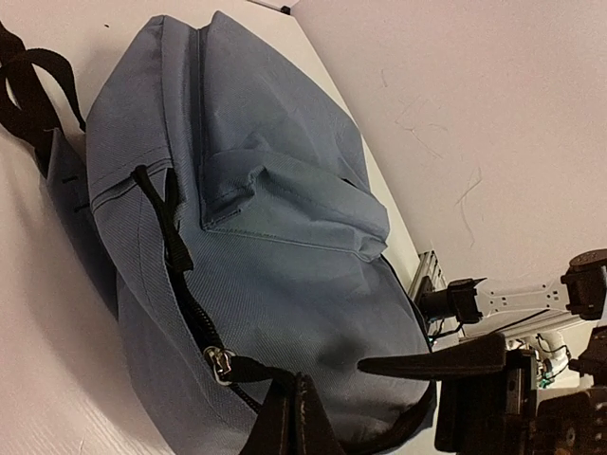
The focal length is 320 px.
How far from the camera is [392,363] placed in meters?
0.169

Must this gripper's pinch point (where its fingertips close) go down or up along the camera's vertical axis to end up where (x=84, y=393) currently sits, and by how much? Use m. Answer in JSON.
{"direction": "down", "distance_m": 0.071}

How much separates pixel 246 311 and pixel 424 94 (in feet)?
2.267

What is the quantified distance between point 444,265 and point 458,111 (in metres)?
0.394

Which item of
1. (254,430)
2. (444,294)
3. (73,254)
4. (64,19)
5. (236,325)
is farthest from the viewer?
(444,294)

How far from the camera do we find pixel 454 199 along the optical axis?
71.8cm

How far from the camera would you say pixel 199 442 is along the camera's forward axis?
0.141 m

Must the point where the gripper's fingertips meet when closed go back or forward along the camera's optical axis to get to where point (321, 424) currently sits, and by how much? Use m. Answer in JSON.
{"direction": "back", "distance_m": 0.029}

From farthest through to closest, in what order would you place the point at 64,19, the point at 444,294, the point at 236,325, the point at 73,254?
the point at 444,294 > the point at 64,19 > the point at 73,254 > the point at 236,325

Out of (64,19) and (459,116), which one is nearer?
(64,19)

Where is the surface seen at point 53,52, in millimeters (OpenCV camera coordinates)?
(-234, -163, 221)

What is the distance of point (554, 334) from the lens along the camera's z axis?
4.792ft

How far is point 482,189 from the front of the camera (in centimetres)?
67.6

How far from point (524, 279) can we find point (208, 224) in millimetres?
820

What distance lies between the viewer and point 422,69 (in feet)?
2.150

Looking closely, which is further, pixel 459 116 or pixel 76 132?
pixel 459 116

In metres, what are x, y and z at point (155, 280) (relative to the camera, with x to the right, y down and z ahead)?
(-0.062, 0.026, 0.132)

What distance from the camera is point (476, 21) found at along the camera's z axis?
54.7 centimetres

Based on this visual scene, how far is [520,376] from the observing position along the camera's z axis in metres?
0.149

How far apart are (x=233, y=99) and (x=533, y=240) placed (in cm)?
76.8

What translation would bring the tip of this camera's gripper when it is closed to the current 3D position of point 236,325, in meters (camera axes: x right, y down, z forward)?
(-0.032, 0.004, 0.071)

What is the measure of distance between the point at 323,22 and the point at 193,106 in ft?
2.318

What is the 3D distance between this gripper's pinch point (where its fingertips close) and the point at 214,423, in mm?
68

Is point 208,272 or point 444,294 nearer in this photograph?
point 208,272

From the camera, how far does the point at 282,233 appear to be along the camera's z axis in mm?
225

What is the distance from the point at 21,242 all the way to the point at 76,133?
0.357ft

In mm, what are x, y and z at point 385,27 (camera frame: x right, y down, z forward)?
(216, -466, 658)
